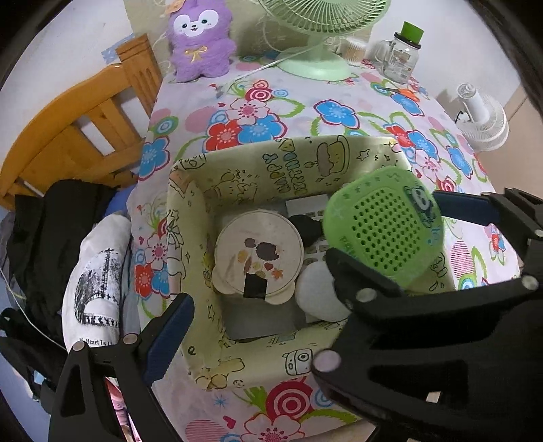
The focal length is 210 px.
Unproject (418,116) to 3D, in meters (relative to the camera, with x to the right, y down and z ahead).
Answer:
(0.316, -0.262, 0.313)

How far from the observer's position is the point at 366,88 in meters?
0.33

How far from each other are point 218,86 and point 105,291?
45.9 centimetres

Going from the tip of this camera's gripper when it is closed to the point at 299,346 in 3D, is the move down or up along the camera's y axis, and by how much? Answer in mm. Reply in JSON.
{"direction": "down", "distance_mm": 35}

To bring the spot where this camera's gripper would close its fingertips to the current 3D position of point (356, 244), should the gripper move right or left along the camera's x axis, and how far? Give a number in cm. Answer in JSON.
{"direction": "right", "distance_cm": 4.6}

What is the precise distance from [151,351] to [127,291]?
40.8cm

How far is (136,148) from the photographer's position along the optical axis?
51.3cm

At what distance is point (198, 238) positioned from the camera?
16.1cm

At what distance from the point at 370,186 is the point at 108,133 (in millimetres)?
673

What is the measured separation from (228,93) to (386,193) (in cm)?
33.9

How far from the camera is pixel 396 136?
28.3cm

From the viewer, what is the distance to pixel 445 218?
0.24 m

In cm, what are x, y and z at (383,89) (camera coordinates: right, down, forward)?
(25.1, -33.7, 33.7)

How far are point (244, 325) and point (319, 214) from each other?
0.13m

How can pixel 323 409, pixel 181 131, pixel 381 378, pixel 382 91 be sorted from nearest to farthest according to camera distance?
pixel 381 378 → pixel 323 409 → pixel 181 131 → pixel 382 91

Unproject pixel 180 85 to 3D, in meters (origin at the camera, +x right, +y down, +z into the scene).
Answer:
(-0.199, -0.327, 0.327)

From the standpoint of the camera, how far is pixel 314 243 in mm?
193

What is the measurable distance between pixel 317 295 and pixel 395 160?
0.14m

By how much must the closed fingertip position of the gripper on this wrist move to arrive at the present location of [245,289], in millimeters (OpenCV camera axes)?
(-22, 6, 32)

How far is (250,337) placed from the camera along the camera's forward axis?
0.607ft

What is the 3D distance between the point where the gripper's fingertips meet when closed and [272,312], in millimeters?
72

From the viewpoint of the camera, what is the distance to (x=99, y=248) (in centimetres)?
35.4

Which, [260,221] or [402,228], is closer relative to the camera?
[402,228]

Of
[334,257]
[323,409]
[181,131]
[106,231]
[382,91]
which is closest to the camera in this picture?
[334,257]

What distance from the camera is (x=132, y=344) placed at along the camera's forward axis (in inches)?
2.48

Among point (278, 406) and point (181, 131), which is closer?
point (278, 406)

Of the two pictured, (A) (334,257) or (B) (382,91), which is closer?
(A) (334,257)
